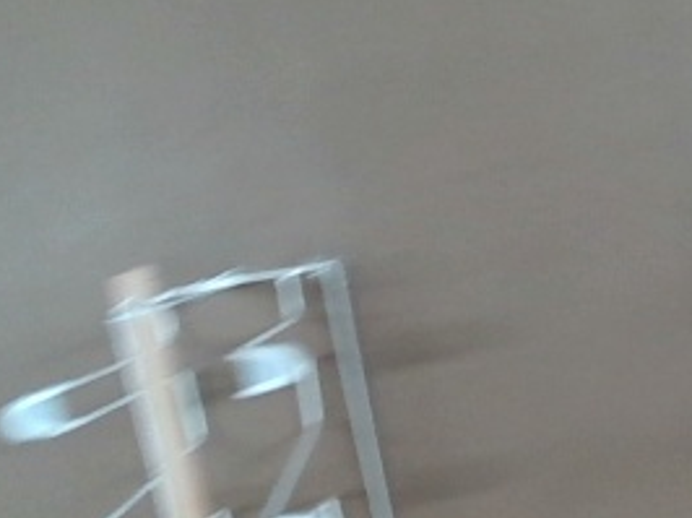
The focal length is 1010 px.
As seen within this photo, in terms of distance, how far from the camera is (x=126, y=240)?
635mm

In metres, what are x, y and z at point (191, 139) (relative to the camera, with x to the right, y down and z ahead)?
(-0.088, -0.069, 0.628)

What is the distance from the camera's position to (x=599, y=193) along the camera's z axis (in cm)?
60.0

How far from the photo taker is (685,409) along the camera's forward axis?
0.597 m

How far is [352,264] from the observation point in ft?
2.029

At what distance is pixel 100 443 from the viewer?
2.104 feet

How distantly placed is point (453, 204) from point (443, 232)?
1.8cm

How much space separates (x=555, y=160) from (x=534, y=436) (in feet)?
0.553

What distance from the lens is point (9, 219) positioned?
25.28 inches

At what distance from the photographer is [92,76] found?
0.634 metres

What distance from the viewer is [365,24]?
0.614 m

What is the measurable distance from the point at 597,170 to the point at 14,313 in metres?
0.360

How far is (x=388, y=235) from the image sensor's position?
0.616 meters

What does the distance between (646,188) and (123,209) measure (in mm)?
313

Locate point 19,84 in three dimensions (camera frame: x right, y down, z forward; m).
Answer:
(-0.186, -0.099, 0.639)

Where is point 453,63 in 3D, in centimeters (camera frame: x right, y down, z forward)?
(6.5, -11.4, 60.8)

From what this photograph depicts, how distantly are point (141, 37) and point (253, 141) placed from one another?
8.7 centimetres

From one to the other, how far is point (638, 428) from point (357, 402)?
0.174 meters

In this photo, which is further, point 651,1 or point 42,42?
point 42,42
